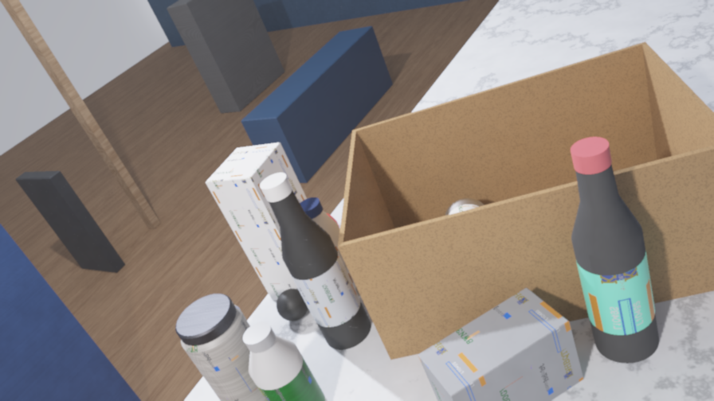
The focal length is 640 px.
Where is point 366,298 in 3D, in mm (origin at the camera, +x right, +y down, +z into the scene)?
(11, 105, 683)

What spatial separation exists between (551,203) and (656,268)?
13.7 centimetres

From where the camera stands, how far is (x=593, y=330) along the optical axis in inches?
24.80

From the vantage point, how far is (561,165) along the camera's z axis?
871 millimetres

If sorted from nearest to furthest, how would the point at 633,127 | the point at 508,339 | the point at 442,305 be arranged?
the point at 508,339, the point at 442,305, the point at 633,127

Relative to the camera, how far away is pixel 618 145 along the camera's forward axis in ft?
2.789

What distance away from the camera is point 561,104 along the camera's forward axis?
2.700 ft

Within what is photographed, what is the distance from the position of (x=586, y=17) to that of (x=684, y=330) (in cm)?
88.2

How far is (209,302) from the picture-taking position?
0.703 metres

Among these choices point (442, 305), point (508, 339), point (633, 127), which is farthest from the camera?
point (633, 127)

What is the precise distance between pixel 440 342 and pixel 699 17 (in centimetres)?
89.3

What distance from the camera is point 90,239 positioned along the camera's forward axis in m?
2.507

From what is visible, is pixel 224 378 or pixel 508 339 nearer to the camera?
pixel 508 339

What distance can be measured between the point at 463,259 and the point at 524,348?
112mm

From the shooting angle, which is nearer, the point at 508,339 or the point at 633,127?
the point at 508,339

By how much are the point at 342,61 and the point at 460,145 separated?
2.060 metres

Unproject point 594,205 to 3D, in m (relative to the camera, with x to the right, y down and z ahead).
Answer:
(0.201, 0.004, 0.540)

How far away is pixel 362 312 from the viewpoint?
2.531 feet

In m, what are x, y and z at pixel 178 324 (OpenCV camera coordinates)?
(-0.193, 0.134, 0.690)

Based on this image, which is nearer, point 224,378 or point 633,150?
point 224,378

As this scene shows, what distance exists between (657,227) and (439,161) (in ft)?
1.070

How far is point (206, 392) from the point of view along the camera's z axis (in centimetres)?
79.5

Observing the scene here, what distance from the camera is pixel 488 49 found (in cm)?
137.4
